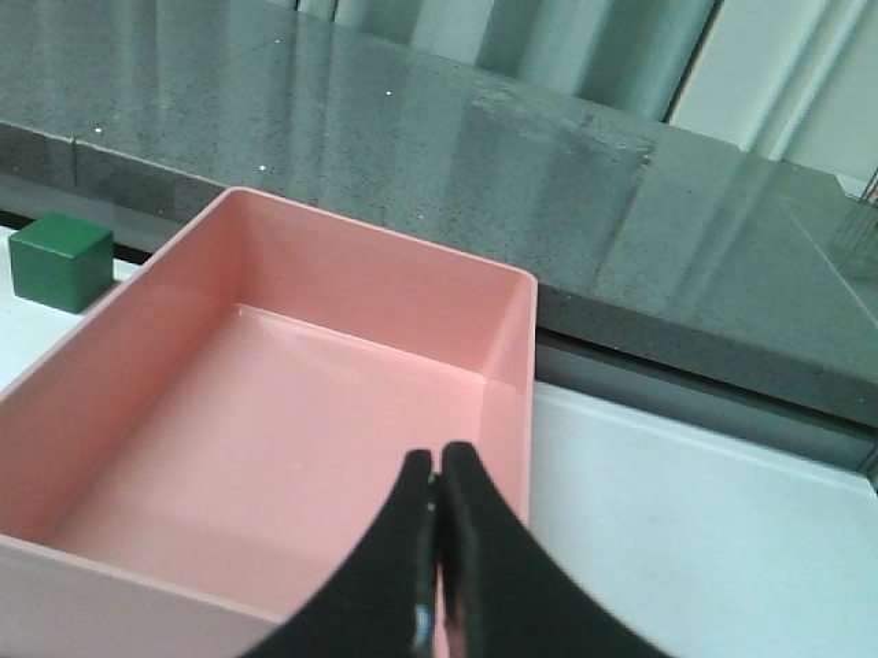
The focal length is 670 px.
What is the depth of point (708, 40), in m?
1.025
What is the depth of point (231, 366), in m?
0.488
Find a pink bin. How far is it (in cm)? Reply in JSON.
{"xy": [206, 444], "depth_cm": 42.4}
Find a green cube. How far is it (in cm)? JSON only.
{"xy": [59, 254], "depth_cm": 47.7}
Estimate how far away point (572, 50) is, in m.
1.062
